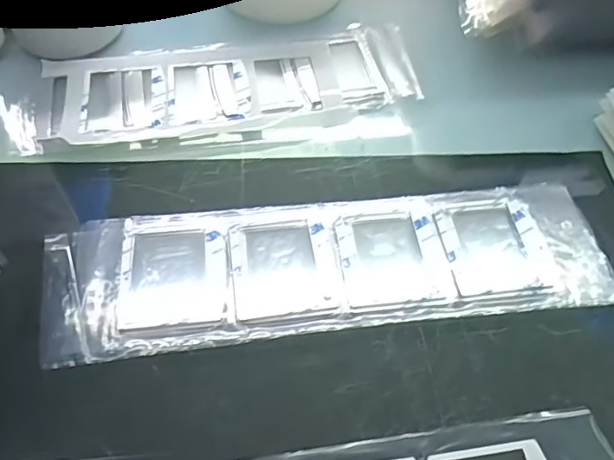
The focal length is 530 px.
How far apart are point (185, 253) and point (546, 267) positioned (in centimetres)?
22.1

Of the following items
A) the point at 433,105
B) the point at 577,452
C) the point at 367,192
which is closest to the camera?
the point at 577,452

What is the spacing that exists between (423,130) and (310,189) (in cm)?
10.4

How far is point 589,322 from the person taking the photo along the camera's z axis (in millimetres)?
311

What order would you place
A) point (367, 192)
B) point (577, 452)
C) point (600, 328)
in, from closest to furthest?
point (577, 452) → point (600, 328) → point (367, 192)

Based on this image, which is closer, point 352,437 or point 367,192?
point 352,437

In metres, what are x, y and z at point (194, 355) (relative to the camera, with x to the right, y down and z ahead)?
(-0.062, 0.069, 0.290)

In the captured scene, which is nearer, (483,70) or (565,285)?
(565,285)

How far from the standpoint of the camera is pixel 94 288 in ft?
1.030

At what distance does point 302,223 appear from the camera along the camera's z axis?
339 millimetres

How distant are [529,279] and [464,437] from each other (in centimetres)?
10.5

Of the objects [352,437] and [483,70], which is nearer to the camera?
[352,437]

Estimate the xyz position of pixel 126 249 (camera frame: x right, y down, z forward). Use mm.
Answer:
(-111, 12, 325)

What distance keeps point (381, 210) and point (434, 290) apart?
0.212 ft

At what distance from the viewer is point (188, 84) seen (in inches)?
16.12

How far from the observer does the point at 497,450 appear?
0.887ft

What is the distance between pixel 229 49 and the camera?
0.436 m

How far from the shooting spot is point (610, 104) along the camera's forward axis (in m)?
0.389

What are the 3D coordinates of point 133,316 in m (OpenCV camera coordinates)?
(-0.099, 0.050, 0.303)

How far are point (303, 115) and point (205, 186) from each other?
94mm

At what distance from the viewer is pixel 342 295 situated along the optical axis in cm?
31.1

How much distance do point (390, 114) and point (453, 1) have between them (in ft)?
0.473

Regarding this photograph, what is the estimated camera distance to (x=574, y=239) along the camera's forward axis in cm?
34.0
